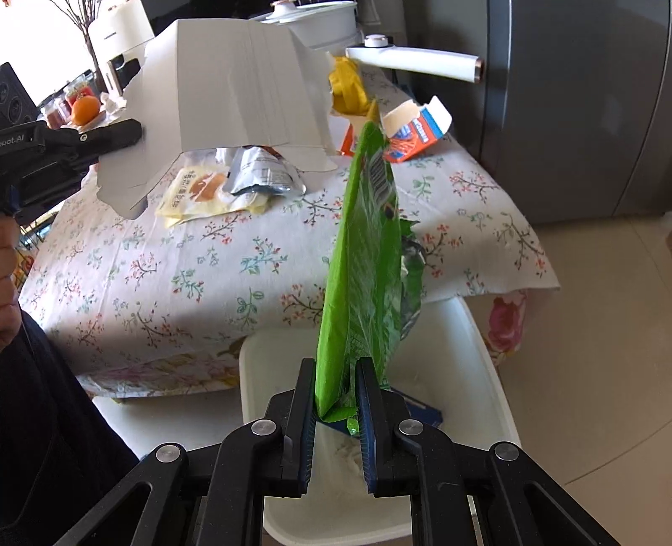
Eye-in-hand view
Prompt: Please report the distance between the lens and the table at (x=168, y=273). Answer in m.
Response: Somewhere near 0.286 meters.

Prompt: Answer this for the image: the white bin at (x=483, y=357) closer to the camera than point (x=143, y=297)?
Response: Yes.

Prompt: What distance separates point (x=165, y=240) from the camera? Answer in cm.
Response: Depth: 32.0 centimeters.

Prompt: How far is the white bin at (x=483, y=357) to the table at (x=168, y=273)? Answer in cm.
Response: That's roughly 32.8 centimeters.

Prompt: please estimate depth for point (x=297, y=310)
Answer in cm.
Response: About 26.4 centimeters from the camera.

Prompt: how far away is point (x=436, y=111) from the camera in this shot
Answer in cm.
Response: 30.9 centimeters, roughly.

